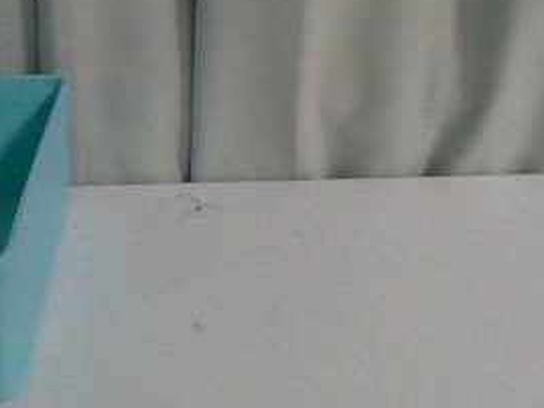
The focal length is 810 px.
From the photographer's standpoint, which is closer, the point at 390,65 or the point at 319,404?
the point at 319,404

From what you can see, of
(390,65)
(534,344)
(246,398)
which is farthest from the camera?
(390,65)

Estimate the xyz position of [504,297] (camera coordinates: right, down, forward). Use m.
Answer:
(0.148, 0.060, 0.548)

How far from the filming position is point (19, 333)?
42.2 cm

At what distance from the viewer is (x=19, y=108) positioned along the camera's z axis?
571 millimetres

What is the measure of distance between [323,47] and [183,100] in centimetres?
11.2

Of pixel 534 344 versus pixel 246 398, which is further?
pixel 534 344

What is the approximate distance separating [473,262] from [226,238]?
0.560ft

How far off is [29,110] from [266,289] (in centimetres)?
21.5

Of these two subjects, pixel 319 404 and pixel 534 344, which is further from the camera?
pixel 534 344

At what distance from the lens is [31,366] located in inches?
18.22

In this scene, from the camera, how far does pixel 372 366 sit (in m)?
0.484

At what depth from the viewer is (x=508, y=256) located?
58.6 centimetres

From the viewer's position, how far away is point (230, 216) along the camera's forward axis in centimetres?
61.3

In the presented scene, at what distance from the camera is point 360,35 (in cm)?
60.3

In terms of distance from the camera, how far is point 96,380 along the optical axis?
457mm

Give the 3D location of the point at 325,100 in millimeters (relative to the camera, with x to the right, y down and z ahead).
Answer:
(39, -79, 628)

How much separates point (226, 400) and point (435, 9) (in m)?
0.321

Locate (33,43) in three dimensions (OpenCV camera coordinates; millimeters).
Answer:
(-175, -118, 575)

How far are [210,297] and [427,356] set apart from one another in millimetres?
138

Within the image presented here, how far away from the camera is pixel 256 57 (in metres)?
0.589

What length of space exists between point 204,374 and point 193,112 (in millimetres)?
228

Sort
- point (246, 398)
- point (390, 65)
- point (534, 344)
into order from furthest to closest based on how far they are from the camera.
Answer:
point (390, 65) > point (534, 344) > point (246, 398)
